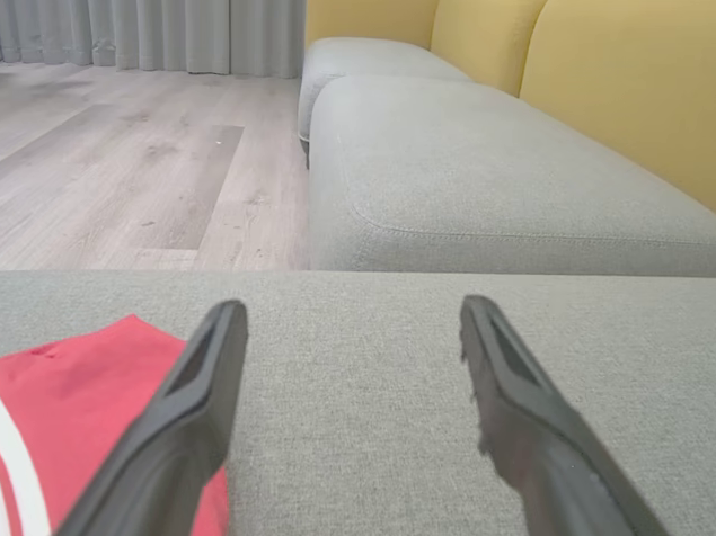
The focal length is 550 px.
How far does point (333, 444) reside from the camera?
278 mm

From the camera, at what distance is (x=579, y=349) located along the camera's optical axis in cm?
36.8

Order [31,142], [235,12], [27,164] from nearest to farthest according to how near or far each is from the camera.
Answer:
[27,164] → [31,142] → [235,12]

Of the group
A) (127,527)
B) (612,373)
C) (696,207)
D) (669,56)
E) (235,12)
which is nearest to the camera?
(127,527)

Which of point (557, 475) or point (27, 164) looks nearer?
point (557, 475)

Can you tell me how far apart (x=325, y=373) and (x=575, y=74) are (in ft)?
4.12

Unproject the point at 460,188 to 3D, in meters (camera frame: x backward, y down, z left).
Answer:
(-0.736, -0.106, -0.136)

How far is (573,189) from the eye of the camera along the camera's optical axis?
0.76 metres

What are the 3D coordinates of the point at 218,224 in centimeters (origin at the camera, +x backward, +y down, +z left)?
(-144.5, -11.5, 36.8)

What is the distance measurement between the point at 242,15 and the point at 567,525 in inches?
152.26

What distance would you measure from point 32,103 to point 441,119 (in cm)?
225.8

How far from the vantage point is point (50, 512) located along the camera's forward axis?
0.615ft

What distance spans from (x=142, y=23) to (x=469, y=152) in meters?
3.27

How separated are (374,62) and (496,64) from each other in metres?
0.41

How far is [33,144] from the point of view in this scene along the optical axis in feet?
6.37

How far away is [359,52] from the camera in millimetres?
2158

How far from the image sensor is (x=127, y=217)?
1.44 m

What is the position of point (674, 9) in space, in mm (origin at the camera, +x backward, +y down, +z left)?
(-997, -474, -579)

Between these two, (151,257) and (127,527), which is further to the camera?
(151,257)

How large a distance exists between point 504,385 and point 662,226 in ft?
2.43

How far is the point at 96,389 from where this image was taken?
241mm

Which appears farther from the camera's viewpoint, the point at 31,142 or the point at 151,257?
the point at 31,142

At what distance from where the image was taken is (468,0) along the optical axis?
2.16 meters
